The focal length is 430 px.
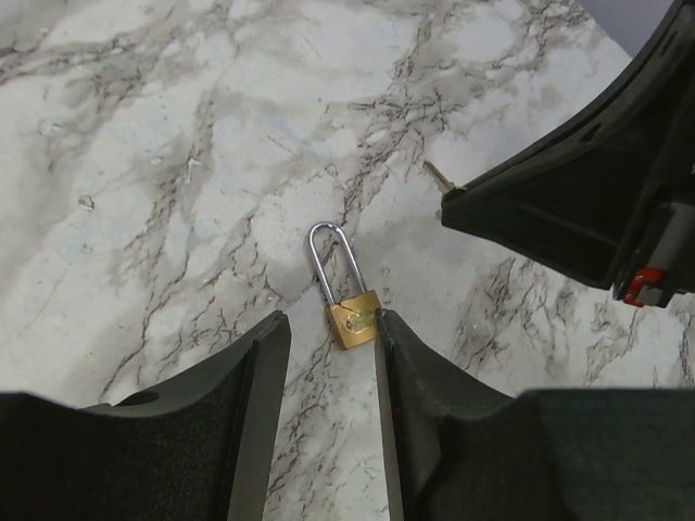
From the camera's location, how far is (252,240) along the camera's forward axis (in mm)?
238

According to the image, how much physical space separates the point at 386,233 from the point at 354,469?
13.7 cm

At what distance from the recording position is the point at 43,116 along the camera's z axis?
21.8 cm

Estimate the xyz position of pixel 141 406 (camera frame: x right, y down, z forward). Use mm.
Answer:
(-33, 22, 67)

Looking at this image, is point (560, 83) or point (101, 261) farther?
point (560, 83)

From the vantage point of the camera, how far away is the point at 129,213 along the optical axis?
0.720ft

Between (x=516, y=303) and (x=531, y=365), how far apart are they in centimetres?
4.2

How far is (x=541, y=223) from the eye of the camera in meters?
0.18

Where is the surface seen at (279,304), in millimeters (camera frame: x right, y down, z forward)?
(-39, 21, 233)

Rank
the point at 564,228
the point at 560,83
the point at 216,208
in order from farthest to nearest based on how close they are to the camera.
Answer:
the point at 560,83 → the point at 216,208 → the point at 564,228

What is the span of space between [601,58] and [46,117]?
0.46 meters

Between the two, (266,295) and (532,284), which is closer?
(266,295)

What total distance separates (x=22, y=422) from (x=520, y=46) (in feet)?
1.41

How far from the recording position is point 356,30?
308 mm

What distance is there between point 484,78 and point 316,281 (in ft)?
0.74

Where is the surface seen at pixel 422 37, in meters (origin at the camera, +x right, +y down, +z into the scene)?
(0.056, -0.179, 0.330)

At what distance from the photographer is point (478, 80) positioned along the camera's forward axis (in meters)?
0.34

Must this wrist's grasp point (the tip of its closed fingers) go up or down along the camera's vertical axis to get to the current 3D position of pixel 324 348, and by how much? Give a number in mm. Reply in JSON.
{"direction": "down", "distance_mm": 27}

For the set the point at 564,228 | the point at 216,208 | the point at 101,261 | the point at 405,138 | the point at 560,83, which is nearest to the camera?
the point at 564,228

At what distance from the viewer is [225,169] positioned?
244 millimetres

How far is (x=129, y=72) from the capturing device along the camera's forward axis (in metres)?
0.24

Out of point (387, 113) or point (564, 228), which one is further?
point (387, 113)

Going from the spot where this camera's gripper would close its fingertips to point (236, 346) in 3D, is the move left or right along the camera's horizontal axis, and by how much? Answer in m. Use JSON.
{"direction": "left", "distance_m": 0.021}

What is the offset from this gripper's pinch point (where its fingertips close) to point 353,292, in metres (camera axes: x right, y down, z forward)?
(0.008, -0.003, 0.100)

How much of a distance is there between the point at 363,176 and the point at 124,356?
0.559 feet

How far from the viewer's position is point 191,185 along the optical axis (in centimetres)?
23.5

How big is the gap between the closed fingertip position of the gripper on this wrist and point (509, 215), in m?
0.10
